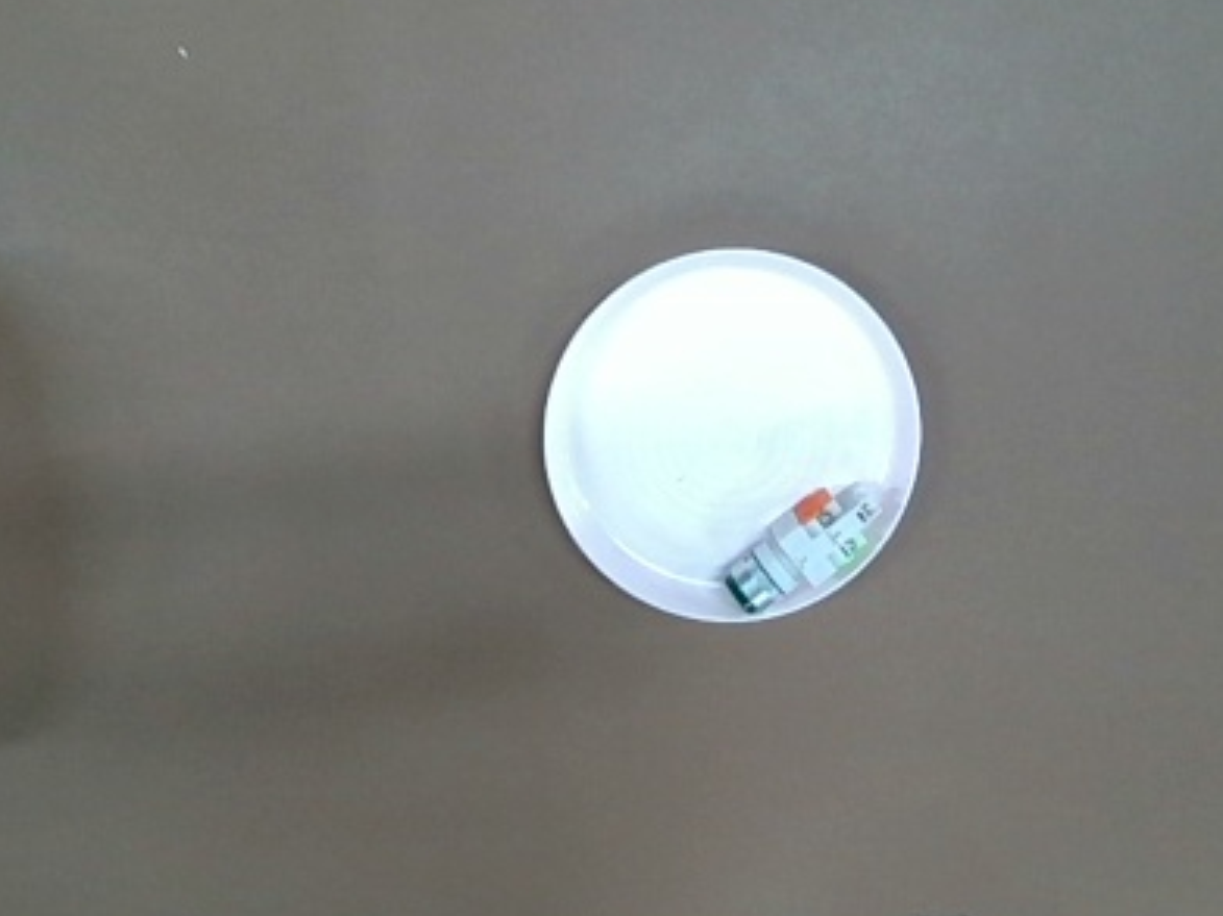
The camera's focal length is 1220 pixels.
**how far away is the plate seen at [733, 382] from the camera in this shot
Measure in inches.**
about 23.8 in

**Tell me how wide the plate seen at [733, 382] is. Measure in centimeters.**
about 18.4 cm

